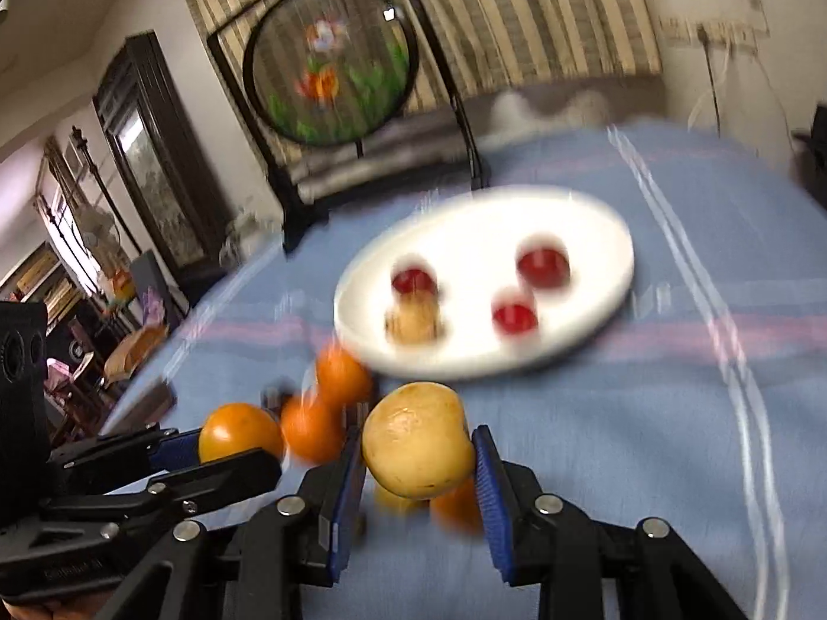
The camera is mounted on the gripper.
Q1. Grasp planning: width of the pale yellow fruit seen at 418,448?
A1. That'd be about 1.3 inches.

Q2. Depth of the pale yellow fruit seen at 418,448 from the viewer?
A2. I'd estimate 3.9 inches.

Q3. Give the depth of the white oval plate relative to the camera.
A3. 14.3 inches.

